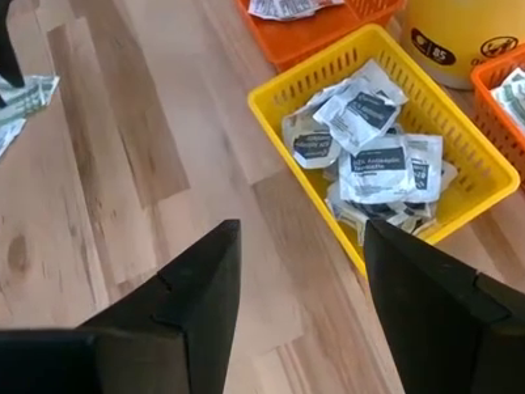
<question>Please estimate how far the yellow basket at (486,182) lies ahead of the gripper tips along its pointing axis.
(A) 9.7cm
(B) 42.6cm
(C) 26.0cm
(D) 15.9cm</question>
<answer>(D)</answer>
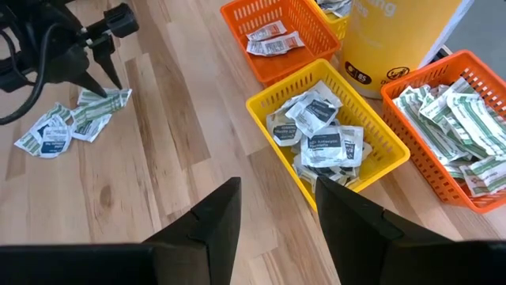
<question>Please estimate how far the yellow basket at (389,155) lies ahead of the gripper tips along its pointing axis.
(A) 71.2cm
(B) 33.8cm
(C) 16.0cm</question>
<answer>(C)</answer>
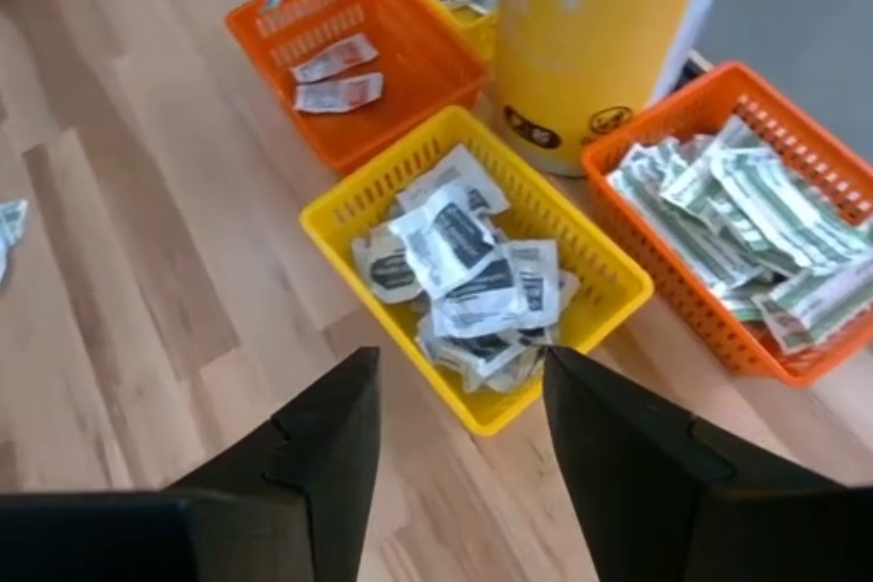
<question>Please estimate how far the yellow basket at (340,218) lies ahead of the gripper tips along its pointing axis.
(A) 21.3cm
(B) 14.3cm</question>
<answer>(A)</answer>
